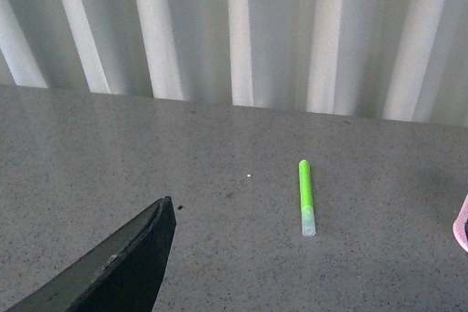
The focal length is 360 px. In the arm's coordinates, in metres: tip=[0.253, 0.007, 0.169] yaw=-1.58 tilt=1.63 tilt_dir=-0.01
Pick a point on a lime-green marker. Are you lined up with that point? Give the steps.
Lime-green marker: at (307, 214)
Spot straight below the gripper: below the picture
Offset right in the picture ≈ 0.026 m
Offset up in the picture ≈ 0.270 m
Picture right, in the arm's axes = (cos(yaw), sin(yaw)) = (cos(-1.58), sin(-1.58)) = (-0.009, -1.000)
Picture up, in the arm's axes = (-sin(yaw), cos(yaw)) = (1.000, -0.009)
Move = offset right * picture right + offset up * picture up = 0.026 * (-0.009, -1.000) + 0.270 * (1.000, -0.009) = (0.270, -0.028) m
Goal = tip + move = (0.253, 0.007) + (0.270, -0.028) = (0.523, -0.021) m
Distance to move = sqrt(0.270^2 + (-0.028)^2) = 0.271 m
Lined up (within 0.02 m)? 0.271 >= 0.02, so no
